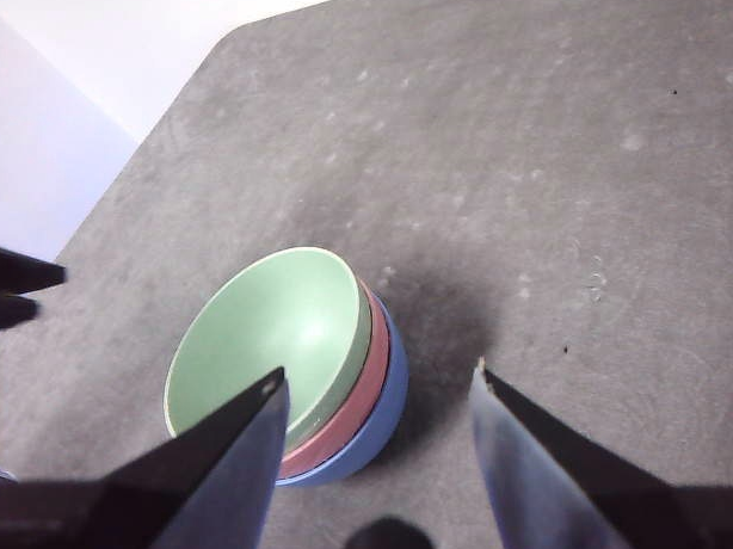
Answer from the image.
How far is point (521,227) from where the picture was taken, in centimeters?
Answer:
42.9 centimeters
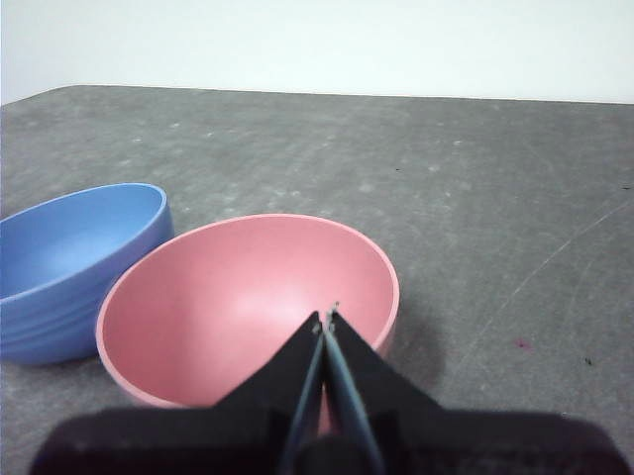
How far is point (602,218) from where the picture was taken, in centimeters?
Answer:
39.6 centimeters
